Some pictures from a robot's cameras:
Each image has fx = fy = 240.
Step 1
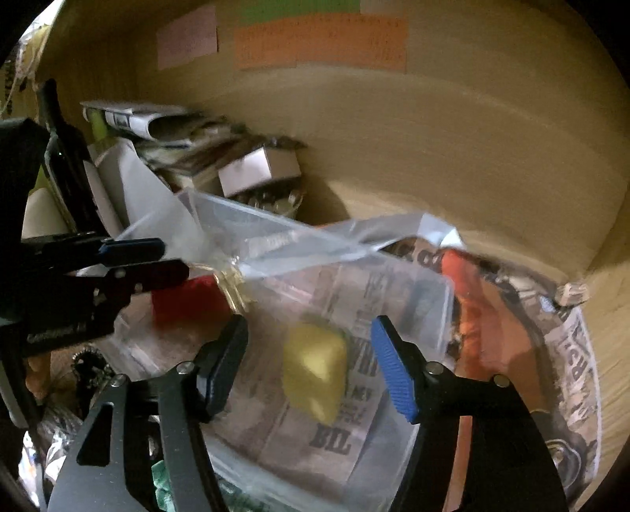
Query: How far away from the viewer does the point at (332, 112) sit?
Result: 231 millimetres.
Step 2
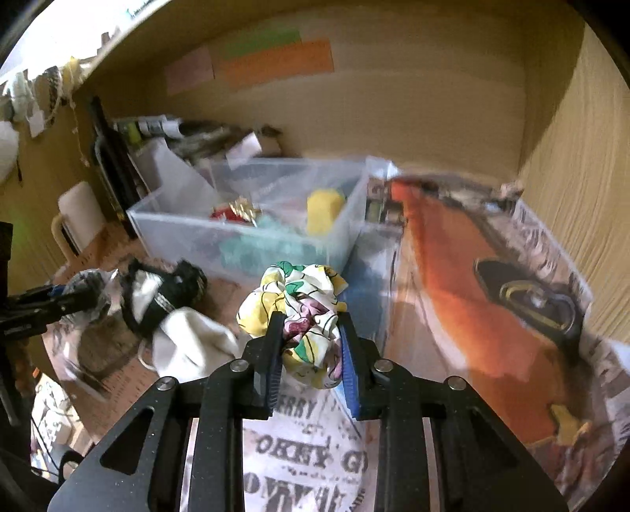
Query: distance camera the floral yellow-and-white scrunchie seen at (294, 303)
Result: 121 millimetres.
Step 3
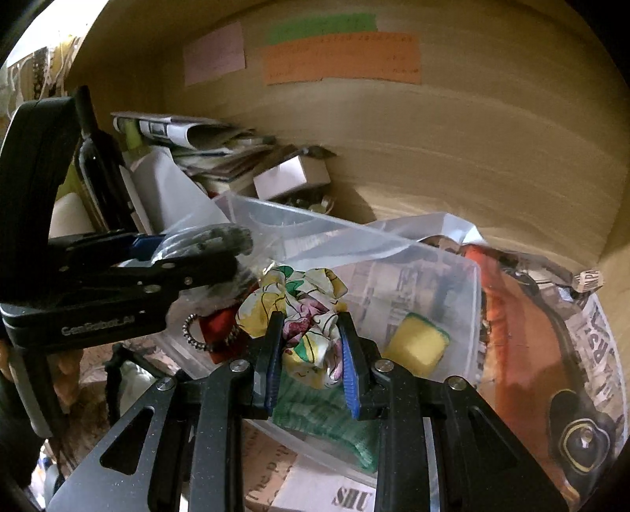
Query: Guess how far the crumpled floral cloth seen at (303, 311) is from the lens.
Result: 117 millimetres.
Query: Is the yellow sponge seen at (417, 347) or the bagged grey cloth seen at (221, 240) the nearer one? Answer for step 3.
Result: The yellow sponge.
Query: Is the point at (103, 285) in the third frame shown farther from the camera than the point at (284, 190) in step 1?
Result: No.
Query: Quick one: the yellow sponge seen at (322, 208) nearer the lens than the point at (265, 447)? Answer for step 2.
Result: No.
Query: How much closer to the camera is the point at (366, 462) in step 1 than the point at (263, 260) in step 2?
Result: 71 millimetres.
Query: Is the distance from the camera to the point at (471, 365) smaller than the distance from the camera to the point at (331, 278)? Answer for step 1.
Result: Yes.
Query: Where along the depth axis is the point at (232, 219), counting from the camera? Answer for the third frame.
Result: 267 millimetres.
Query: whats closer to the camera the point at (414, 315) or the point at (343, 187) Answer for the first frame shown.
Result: The point at (414, 315).
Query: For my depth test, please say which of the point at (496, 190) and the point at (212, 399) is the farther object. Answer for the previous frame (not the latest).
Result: The point at (496, 190).
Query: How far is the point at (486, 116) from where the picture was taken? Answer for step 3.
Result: 173 millimetres.
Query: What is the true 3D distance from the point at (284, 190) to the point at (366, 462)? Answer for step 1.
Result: 277 millimetres.
